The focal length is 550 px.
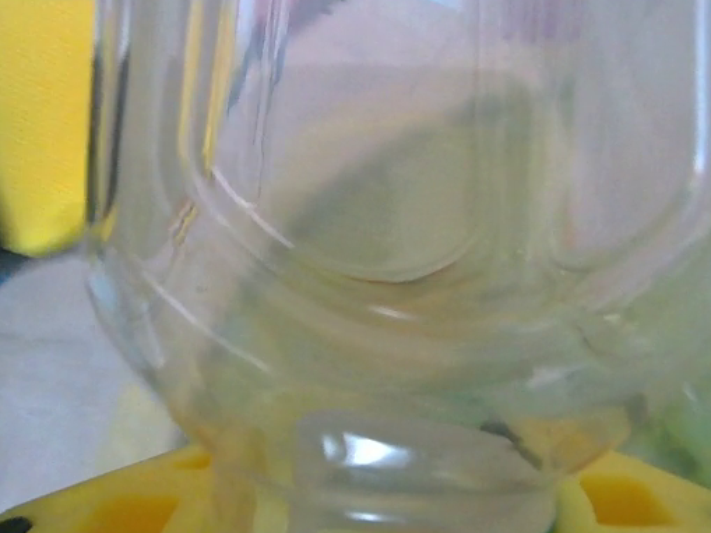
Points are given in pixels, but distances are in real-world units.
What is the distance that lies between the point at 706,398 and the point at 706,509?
0.298 meters

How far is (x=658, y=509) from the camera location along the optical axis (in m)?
0.066

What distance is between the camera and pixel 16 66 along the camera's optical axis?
0.113 metres

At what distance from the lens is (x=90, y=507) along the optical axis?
6.7 cm

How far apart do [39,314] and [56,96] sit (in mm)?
486

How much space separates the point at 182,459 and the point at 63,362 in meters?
0.488

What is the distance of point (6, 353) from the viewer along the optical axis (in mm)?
515

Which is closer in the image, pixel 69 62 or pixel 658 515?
pixel 658 515

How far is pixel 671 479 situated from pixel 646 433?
354mm

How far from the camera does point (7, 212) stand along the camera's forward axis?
112 millimetres

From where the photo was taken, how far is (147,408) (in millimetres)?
463

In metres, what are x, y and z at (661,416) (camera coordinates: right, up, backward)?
(0.205, -0.101, -0.368)

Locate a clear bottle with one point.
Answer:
(419, 191)

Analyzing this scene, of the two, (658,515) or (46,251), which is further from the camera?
(46,251)

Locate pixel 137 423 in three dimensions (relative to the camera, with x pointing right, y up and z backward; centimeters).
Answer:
(-18.1, -13.0, -45.9)

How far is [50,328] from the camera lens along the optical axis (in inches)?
20.43

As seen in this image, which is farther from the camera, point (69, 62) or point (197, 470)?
point (69, 62)

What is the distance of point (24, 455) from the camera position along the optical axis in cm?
46.4
